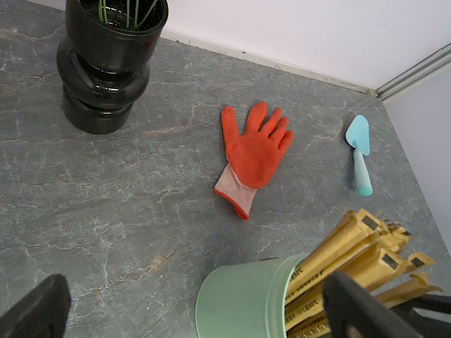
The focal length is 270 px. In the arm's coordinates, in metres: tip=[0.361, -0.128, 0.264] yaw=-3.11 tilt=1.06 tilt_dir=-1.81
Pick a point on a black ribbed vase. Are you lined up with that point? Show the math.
Black ribbed vase: at (102, 52)
Spot straight below the gripper: (96, 300)
Offset right in the picture ≈ -0.045 m, after correcting for the viewing angle (in raw pixels, the point is right of the landing spot)
Offset up in the picture ≈ 0.183 m
Picture right, in the arm's axes = (cos(yaw), sin(yaw)) = (cos(-3.11), sin(-3.11)) = (-1.000, -0.032)
Picture up, in the arm's axes = (-sin(yaw), cos(yaw)) = (0.032, -1.000)
Move = offset right × picture right + offset up × picture up = -0.045 × (-1.000, -0.032) + 0.183 × (0.032, -1.000) = (0.051, -0.182) m
New position = tip + move = (0.361, -0.128) + (0.051, -0.182) = (0.412, -0.310) m
Distance to move = √(0.051² + (-0.182)²) = 0.189 m
Lined up (within 0.02 m)? 0.189 ≥ 0.02, so no
